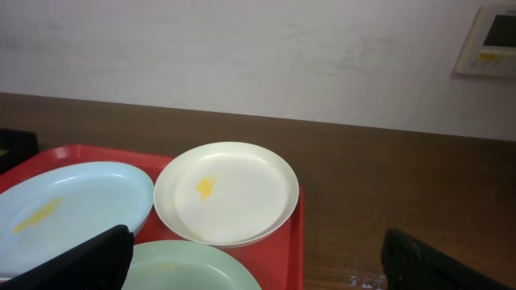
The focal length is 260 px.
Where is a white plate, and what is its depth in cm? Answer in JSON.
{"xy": [226, 189], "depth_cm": 36.2}
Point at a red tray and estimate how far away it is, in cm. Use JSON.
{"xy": [271, 258], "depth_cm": 27.9}
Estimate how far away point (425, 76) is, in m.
0.540
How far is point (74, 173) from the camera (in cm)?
36.9
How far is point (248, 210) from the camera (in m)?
0.332
